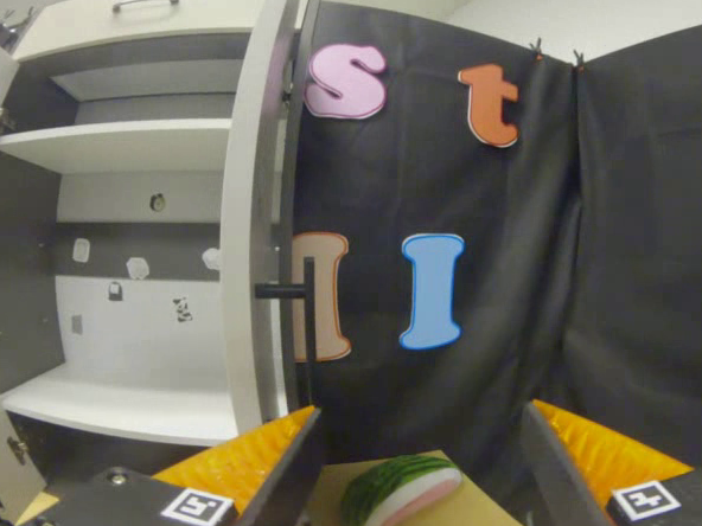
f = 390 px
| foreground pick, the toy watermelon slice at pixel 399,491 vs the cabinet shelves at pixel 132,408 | The cabinet shelves. |
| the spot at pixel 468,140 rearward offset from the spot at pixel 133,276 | 18.9 centimeters. |
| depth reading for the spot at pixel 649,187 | 69.4 centimeters. |
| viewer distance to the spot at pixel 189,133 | 43.1 centimeters. |
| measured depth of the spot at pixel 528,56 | 89.6 centimeters. |
